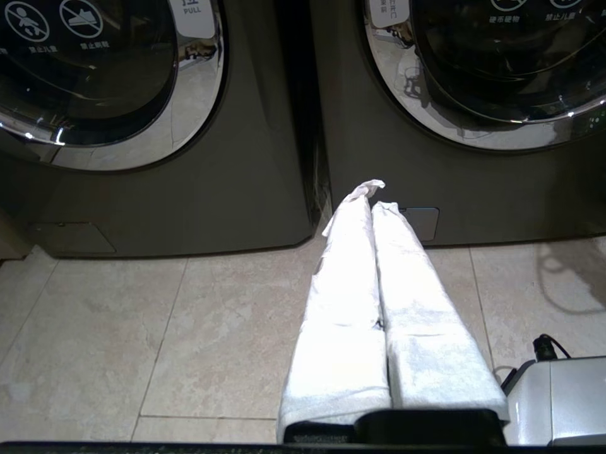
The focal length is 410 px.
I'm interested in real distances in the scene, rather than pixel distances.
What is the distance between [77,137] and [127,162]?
0.087 meters

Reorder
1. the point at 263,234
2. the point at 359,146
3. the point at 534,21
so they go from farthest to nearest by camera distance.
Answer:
1. the point at 263,234
2. the point at 359,146
3. the point at 534,21

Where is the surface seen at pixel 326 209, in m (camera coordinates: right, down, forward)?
(0.061, -0.045, 1.043)

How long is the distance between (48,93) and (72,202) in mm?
249

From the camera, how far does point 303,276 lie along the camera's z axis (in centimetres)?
96.3

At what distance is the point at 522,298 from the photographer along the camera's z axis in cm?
85.1

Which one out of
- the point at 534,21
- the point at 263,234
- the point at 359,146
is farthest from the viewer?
the point at 263,234

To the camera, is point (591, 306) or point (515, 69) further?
point (591, 306)

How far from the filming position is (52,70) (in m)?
0.653

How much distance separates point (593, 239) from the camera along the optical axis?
0.919 metres

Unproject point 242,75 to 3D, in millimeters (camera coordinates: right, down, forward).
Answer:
(-93, -235, 650)

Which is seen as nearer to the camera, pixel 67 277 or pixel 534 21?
pixel 534 21

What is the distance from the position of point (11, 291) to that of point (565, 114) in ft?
4.104

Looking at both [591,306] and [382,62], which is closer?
[382,62]

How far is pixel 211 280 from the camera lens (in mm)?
987

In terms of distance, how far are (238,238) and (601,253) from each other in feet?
2.760

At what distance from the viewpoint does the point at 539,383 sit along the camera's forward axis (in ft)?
1.670

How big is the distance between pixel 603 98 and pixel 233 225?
0.733 metres

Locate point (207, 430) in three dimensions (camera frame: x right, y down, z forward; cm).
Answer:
(-17.8, 38.2, 77.4)

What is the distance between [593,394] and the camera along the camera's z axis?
493 mm

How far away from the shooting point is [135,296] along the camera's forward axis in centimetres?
98.6

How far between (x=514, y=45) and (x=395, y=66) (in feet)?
0.588

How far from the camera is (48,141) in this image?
734 millimetres
